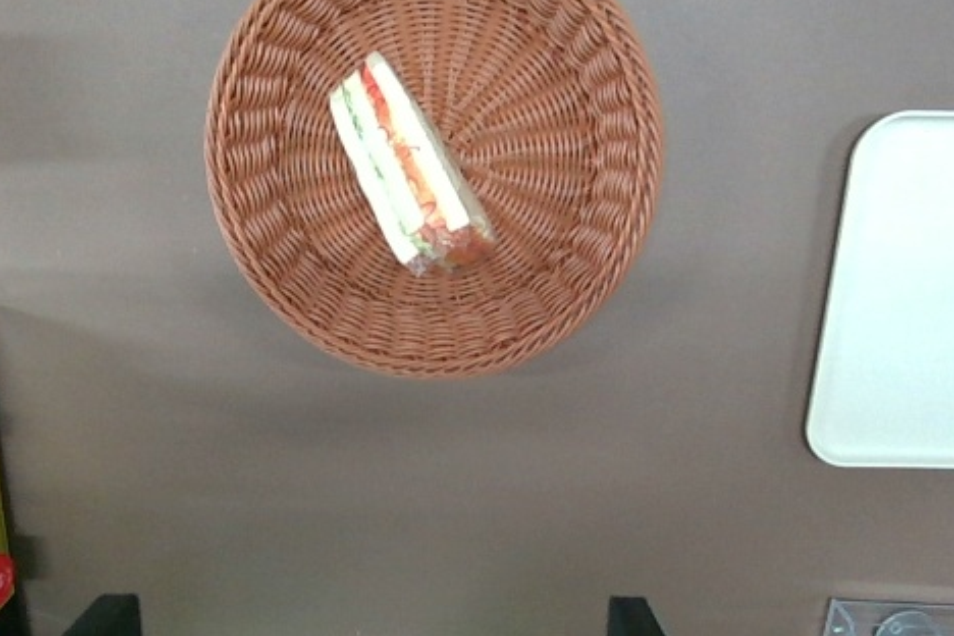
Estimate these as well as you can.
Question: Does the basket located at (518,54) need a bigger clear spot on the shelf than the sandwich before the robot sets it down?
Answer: yes

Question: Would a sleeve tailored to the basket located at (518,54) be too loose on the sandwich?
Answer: yes

